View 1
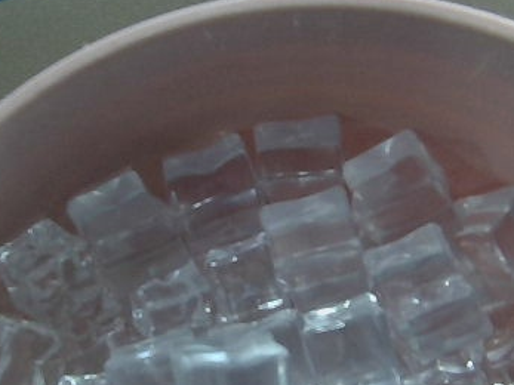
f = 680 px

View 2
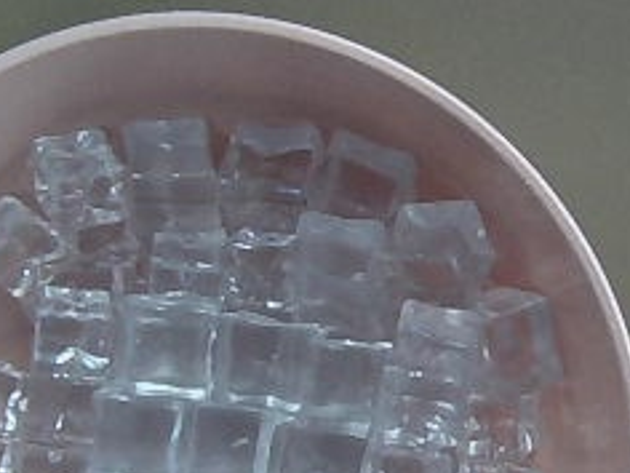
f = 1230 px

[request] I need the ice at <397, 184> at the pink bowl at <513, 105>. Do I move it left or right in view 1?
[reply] Right
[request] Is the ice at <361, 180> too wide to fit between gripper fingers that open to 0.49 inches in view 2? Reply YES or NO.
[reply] YES
